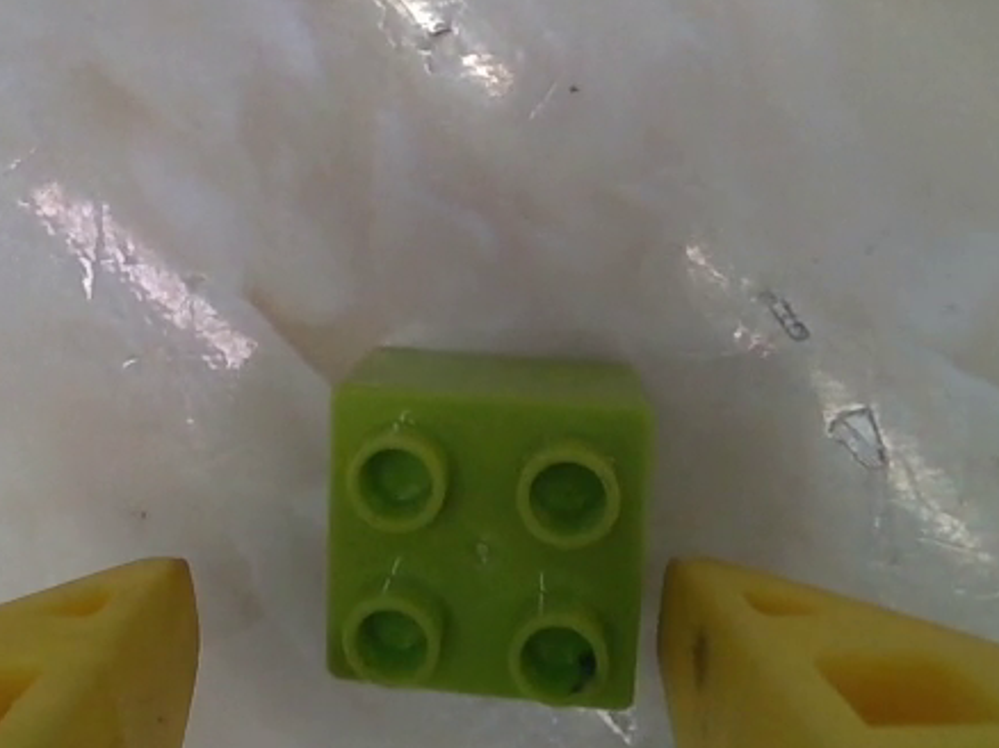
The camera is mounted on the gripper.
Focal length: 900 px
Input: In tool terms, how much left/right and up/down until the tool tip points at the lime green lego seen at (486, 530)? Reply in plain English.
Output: Move 0.6 cm right and 1.1 cm up.
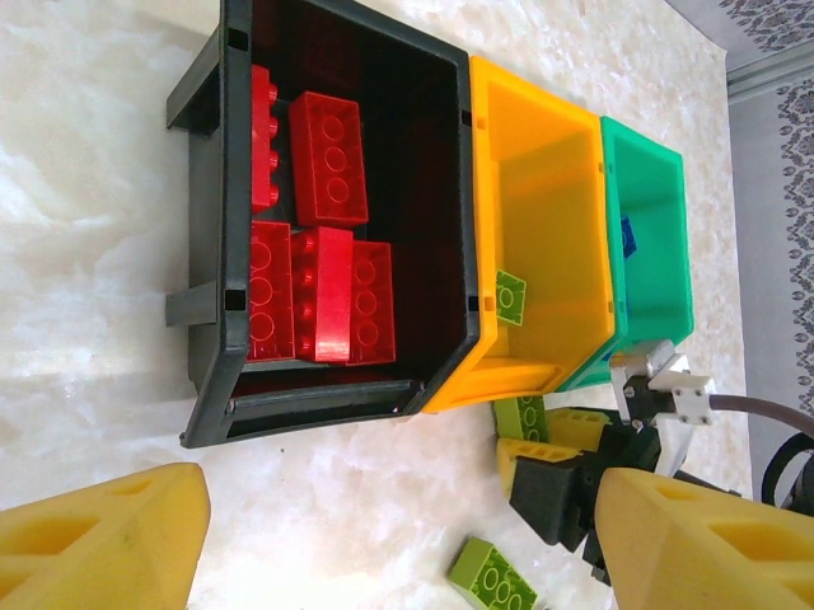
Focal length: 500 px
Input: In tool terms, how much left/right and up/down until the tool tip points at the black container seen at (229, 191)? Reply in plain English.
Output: Move 5.8 cm left and 3.4 cm up.
